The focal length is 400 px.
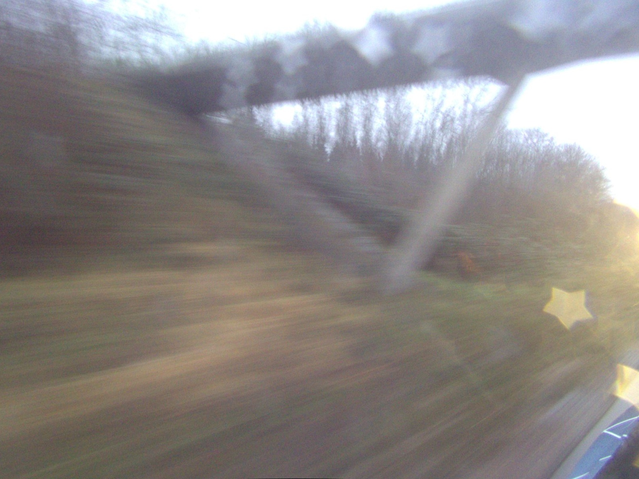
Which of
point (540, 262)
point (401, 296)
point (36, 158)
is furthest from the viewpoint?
point (540, 262)

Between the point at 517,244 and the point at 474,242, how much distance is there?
117 inches

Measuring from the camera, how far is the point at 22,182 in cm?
471

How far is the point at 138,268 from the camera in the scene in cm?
488

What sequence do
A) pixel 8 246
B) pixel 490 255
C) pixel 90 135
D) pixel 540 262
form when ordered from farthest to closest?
pixel 540 262, pixel 490 255, pixel 90 135, pixel 8 246

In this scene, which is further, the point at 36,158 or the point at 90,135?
the point at 90,135

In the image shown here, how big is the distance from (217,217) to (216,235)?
29 cm

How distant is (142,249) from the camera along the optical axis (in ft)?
17.0

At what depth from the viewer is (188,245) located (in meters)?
5.63

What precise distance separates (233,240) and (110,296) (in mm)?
2152

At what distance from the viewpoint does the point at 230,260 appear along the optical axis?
5.80 metres

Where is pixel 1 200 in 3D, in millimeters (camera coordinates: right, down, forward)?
(-4111, -486, 4894)

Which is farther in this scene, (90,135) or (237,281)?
(90,135)

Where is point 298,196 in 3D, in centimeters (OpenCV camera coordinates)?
(-60, -118, 1111)

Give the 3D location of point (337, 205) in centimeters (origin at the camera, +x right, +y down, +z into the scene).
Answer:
(64, -118, 1443)

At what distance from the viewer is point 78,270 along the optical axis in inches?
186

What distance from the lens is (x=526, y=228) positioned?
18.7 metres

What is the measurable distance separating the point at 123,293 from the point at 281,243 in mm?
3016

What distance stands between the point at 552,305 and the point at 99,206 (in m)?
9.20

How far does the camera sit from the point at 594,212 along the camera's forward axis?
2396cm

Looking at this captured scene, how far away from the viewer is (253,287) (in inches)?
219

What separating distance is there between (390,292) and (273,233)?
3096mm

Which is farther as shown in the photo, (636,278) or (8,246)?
(636,278)
